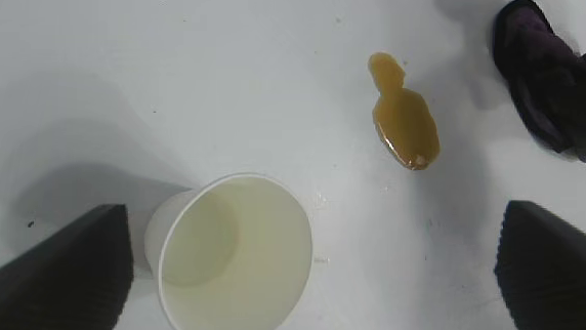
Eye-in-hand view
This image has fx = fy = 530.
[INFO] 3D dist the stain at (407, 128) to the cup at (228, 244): 14.8cm
